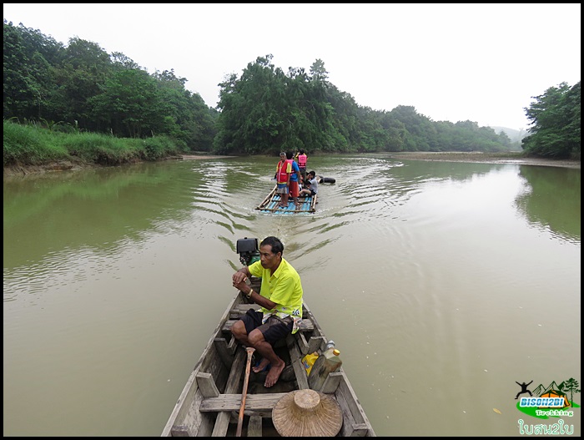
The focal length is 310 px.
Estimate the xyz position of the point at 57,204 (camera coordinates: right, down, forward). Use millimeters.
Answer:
(-6224, -398, 8281)

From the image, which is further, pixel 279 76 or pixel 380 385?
pixel 279 76

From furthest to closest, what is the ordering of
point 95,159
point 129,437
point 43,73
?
point 43,73
point 95,159
point 129,437

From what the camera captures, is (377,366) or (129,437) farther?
(377,366)

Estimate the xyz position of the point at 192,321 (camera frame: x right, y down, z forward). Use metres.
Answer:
(-1.09, 1.11, 3.40)

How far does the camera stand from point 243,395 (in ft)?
6.62

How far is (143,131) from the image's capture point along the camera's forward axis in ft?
85.5

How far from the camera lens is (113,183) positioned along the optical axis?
1200cm

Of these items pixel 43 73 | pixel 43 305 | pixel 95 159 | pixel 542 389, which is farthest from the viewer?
pixel 43 73

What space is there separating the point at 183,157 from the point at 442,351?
1085 inches

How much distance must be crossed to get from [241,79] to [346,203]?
96.7 feet

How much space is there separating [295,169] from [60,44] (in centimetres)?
3593

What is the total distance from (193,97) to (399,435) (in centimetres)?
4520

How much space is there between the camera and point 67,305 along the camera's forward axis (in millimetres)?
3674

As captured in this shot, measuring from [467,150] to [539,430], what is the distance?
263ft

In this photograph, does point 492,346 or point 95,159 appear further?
point 95,159

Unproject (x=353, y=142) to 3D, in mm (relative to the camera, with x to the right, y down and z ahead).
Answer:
(9866, -12484, 50281)

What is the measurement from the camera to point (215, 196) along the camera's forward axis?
10156mm

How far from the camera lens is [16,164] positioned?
11758 millimetres

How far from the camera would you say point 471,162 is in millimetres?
27625

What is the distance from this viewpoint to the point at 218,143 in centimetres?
3481

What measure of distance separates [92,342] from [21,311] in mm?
1195

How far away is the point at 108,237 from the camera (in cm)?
604
